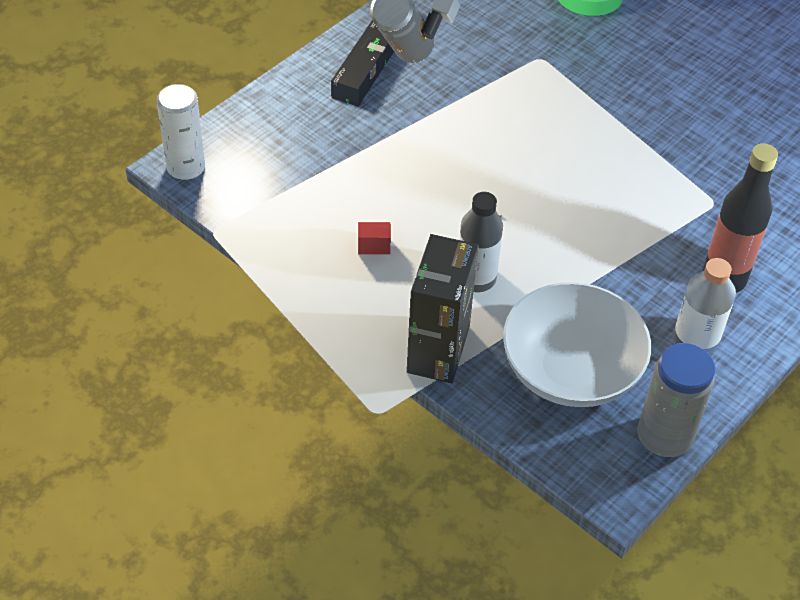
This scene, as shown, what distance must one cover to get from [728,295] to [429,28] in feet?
1.597

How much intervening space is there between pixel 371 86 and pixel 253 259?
14.38 inches

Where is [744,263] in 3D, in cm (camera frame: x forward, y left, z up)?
(177.6, -43.6, 4.6)

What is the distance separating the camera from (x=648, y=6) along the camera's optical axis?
217.7 centimetres

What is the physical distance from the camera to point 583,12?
7.058ft

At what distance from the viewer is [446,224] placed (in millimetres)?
1884

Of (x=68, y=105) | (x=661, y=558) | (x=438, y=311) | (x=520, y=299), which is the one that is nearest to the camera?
(x=438, y=311)

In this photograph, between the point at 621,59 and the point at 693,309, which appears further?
the point at 621,59

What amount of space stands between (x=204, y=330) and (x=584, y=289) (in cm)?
128.6

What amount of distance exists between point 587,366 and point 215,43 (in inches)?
76.69

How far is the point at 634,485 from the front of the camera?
64.54 inches

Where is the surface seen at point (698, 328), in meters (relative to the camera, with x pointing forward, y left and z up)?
(1.718, -0.366, -0.035)

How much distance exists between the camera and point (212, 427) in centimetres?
273.0

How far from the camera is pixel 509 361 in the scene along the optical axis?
1.683 meters

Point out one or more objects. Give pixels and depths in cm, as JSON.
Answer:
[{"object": "bottle", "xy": [745, 217], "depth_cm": 171.2}]

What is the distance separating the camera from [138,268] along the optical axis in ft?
9.755

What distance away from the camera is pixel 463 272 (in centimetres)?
162.3

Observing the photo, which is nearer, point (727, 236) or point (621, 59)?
point (727, 236)
